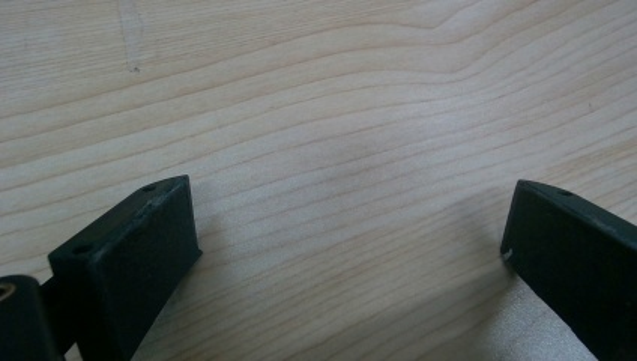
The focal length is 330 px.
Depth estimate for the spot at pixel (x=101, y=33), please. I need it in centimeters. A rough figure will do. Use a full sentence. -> The distance from the camera to the spot at pixel (x=101, y=33) is 13 cm.
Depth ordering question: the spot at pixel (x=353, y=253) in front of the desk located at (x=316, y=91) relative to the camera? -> yep
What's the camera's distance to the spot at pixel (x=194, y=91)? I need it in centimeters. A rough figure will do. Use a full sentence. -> In camera coordinates, the spot at pixel (x=194, y=91) has a depth of 12 cm.
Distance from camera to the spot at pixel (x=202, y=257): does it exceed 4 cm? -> yep
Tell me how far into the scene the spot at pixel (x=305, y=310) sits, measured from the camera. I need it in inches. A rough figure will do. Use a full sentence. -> The camera is separated from the spot at pixel (x=305, y=310) by 4 in.
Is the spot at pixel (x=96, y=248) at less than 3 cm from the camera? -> nope
